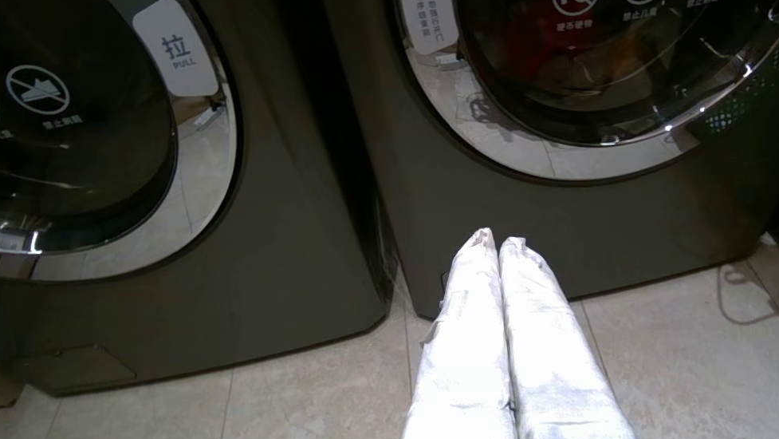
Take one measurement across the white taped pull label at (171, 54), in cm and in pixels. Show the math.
Physical span ≈ 5.7 cm
Opposite edges: (156, 63), (200, 39)
Span in pixels = √((200 − 156)² + (63 − 39)²) = 50 px
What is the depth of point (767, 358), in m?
0.873
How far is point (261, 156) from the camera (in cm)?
68.4
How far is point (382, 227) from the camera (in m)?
0.982
